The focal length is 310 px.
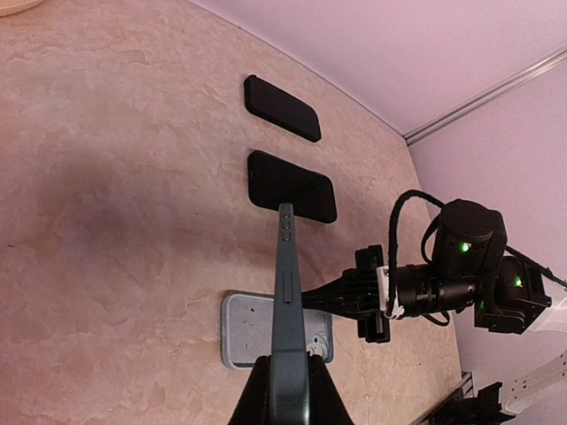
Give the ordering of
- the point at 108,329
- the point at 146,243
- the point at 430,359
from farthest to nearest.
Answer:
the point at 430,359 → the point at 146,243 → the point at 108,329

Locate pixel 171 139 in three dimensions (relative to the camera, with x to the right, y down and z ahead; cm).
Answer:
(-12.4, -8.1, 32.3)

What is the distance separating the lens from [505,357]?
24.06 inches

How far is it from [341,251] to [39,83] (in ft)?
1.46

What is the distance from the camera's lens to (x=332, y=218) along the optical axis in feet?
1.49

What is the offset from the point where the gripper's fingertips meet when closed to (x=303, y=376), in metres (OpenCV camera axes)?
(0.003, -0.011, -0.025)

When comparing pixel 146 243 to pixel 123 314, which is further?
pixel 146 243

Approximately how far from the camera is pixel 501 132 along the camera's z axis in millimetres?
725

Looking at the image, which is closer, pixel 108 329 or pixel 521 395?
pixel 108 329

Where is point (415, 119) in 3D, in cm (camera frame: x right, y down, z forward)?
(39.7, -28.6, 86.8)

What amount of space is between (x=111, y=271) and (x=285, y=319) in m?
0.21

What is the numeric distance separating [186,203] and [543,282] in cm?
38.7

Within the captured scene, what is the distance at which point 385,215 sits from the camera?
60.5cm

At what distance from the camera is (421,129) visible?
2.988ft

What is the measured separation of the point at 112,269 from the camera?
233mm

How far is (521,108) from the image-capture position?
68.2cm

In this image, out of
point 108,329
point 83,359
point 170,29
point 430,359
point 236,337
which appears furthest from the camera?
point 430,359

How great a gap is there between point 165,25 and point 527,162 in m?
0.88

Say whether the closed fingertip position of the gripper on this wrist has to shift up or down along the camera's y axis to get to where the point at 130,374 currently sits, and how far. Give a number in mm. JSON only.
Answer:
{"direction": "down", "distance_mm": 80}

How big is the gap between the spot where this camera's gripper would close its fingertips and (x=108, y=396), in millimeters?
190

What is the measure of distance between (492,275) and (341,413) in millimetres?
283

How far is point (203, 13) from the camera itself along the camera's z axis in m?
0.45

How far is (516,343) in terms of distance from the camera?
23.55 inches

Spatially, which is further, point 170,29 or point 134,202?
point 170,29

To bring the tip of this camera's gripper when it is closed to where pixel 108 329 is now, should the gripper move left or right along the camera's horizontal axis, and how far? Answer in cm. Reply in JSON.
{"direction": "left", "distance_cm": 14.2}

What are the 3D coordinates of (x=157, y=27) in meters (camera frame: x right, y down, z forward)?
(-0.181, -0.264, 0.366)

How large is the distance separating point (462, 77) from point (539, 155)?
0.30 metres
